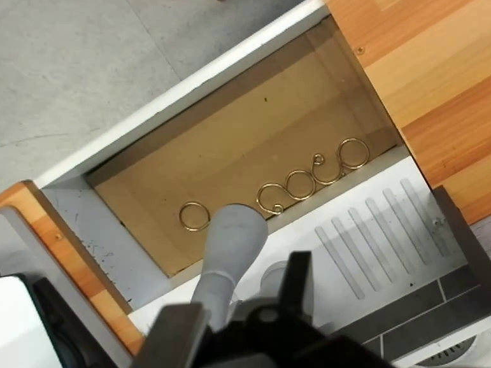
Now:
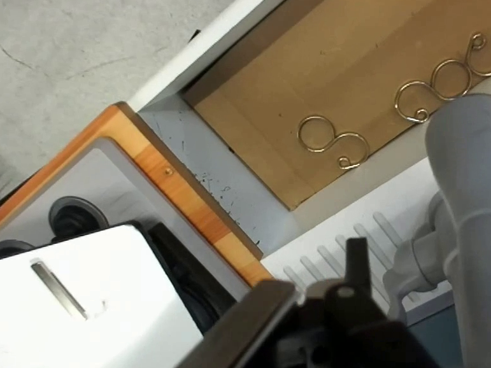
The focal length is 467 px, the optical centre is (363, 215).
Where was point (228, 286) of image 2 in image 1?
[96, 335]
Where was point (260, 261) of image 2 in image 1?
[128, 316]
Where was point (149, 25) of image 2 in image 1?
[87, 108]
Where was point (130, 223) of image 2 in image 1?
[17, 275]
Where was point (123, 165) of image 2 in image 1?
[20, 229]
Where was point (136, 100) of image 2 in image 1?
[41, 179]
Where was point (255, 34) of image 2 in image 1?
[149, 139]
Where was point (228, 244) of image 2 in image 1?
[102, 299]
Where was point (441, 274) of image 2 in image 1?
hidden
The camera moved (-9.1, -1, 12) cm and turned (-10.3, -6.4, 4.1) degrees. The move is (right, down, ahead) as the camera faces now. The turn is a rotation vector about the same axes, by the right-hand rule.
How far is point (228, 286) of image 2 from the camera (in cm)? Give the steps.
Same point in image 1: (96, 335)
Lens distortion: small
With the camera's turn undone = (96, 335) rotated by (10.3, 6.4, -4.1) degrees = (174, 260)
Shift in x = 174 - 228 = -54 px
Pixels from centre = 174 - 363 = -189 px
Depth = (focal length * move right - pixels from centre * move ahead) / shift = (467 * (-9.1) - (-189) * 12) / (-54) = (-4249.7 - (-2268)) / (-54) = -1981.7 / (-54) = 36.7 cm
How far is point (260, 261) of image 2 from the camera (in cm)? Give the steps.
Same point in image 1: (128, 316)
Lens distortion: small
With the camera's turn undone = (128, 316) rotated by (10.3, 6.4, -4.1) degrees = (199, 241)
Shift in x = 199 - 260 = -61 px
Pixels from centre = 199 - 363 = -164 px
Depth = (focal length * move right - pixels from centre * move ahead) / shift = (467 * (-9.1) - (-164) * 12) / (-61) = (-4249.7 - (-1968)) / (-61) = -2281.7 / (-61) = 37.4 cm
